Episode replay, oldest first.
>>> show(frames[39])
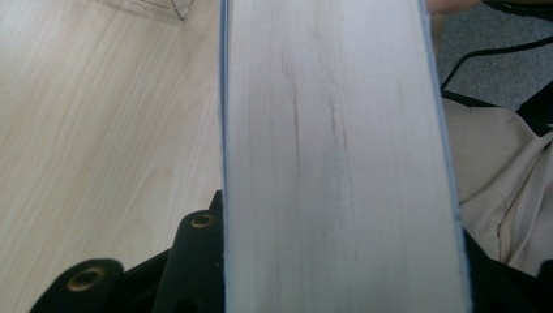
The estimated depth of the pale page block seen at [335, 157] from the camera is 6.4cm.
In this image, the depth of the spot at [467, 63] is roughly 108.8cm.
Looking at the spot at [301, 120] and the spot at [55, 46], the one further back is the spot at [55, 46].
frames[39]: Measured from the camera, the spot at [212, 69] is 31.7cm away.
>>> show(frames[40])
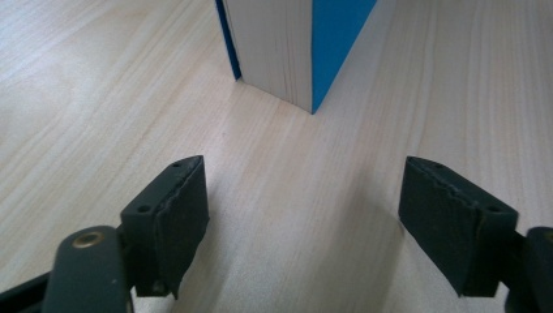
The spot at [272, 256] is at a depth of 10.1cm.
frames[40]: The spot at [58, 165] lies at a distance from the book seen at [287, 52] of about 10.3cm.
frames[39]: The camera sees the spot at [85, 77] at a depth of 31.1cm.
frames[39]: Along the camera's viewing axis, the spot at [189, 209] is 28.7cm out.
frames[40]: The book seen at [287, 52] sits 11.2cm from the camera.
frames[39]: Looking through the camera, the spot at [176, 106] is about 30.7cm away.
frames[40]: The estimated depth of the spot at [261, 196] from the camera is 11.2cm.
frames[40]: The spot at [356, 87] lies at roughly 14.4cm from the camera.
